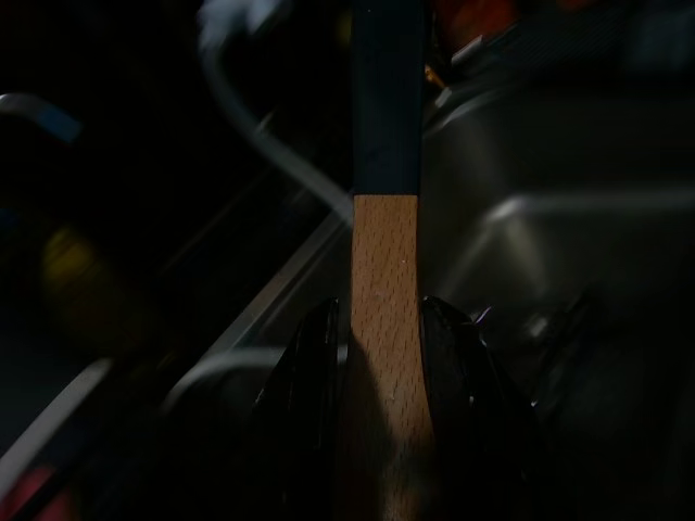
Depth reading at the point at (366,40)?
113 millimetres
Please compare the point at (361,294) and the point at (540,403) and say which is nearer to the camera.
the point at (361,294)
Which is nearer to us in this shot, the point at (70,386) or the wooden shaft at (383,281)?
the wooden shaft at (383,281)
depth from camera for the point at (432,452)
86 millimetres
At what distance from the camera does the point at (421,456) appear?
86 millimetres
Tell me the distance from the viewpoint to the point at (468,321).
97 millimetres
